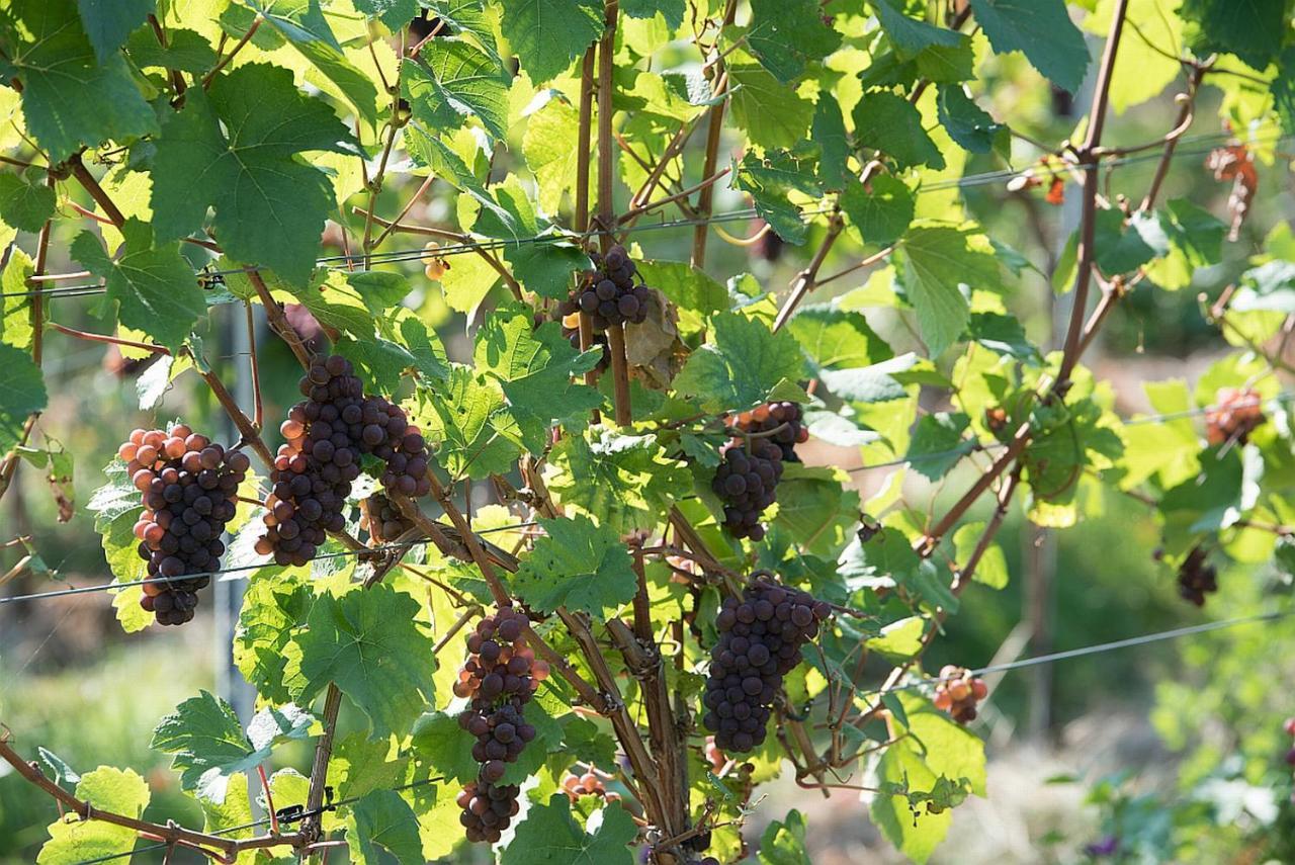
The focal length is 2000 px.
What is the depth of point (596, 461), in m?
1.460
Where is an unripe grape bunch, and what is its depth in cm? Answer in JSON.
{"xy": [496, 719], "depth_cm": 139.4}
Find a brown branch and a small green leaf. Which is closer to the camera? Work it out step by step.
Brown branch: at (810, 272), depth ~ 169.4 cm
Small green leaf: at (370, 656), depth ~ 136.7 cm
Compare the depths: 136.7 < 169.4
Closer to the camera: small green leaf
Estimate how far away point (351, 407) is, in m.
1.328
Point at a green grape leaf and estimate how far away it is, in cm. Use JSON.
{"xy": [250, 167], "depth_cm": 127.5}
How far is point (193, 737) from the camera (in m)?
1.392
